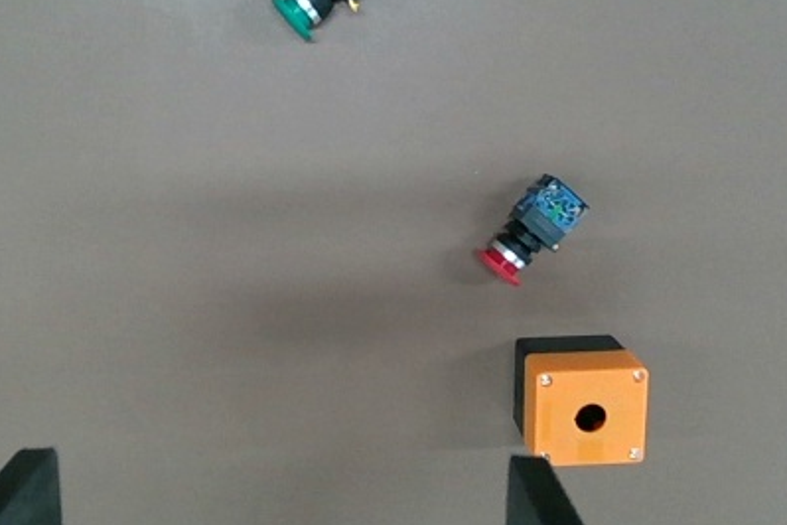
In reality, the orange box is 0.090 metres wide.
